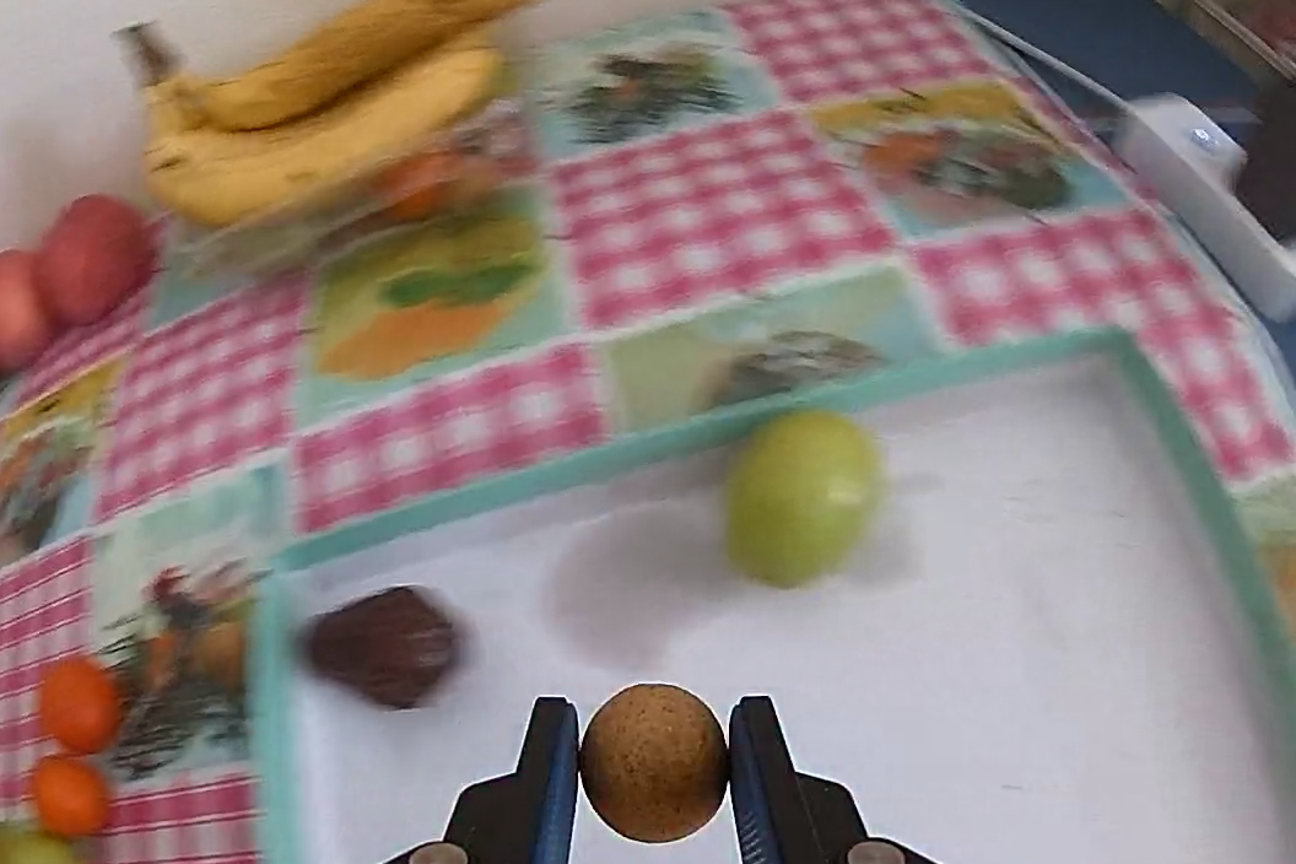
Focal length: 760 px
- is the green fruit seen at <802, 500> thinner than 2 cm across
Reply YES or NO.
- NO.
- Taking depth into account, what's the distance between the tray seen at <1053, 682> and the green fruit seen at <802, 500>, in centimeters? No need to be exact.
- 9 cm.
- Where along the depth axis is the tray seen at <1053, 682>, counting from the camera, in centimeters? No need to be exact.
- 19 cm.
